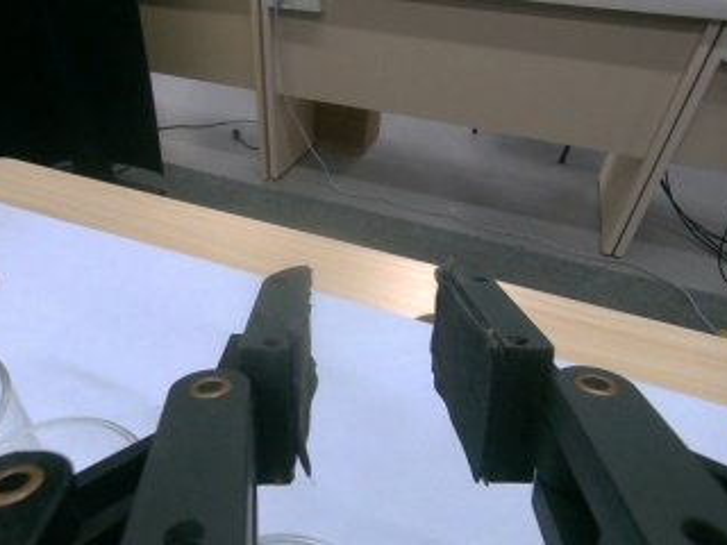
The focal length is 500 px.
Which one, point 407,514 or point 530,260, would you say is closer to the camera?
point 407,514

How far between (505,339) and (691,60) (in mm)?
1495

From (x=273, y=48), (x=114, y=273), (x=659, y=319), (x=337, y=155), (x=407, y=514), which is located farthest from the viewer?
(x=337, y=155)

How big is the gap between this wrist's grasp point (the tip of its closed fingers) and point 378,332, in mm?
228

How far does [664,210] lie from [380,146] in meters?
1.11

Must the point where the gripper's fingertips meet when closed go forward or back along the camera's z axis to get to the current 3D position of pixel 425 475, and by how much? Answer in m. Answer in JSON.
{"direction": "forward", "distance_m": 0.147}

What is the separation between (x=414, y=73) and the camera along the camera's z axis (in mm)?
1472

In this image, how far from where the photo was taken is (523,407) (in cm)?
7.6

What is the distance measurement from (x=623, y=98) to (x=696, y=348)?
1.19m

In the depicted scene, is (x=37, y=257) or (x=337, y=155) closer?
(x=37, y=257)

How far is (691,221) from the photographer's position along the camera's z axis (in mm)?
1778

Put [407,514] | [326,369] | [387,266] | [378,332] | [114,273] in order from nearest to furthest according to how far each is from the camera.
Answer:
[407,514] → [326,369] → [378,332] → [114,273] → [387,266]

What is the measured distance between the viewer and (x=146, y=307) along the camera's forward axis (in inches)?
13.48

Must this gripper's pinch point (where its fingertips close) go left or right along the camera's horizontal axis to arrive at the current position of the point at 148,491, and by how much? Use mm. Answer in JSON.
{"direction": "left", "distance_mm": 23}

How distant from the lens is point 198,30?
1615mm

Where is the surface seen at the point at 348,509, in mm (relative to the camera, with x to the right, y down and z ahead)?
(-8, 117, 242)

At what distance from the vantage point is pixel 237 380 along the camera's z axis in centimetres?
6.9

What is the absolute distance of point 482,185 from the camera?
1941 millimetres

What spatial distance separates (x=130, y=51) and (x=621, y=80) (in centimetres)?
129.4

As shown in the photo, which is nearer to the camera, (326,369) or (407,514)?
(407,514)

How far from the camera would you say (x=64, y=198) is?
485 millimetres

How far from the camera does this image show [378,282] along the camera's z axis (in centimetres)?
41.1

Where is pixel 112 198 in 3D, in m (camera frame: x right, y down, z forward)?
(-0.259, -0.076, 0.491)

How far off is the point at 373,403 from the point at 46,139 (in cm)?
161.5

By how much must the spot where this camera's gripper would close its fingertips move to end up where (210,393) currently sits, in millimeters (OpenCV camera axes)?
(-22, 10, -46)

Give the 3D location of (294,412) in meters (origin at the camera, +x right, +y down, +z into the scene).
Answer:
(-0.011, 0.022, 0.076)

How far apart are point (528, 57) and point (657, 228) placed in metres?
0.82
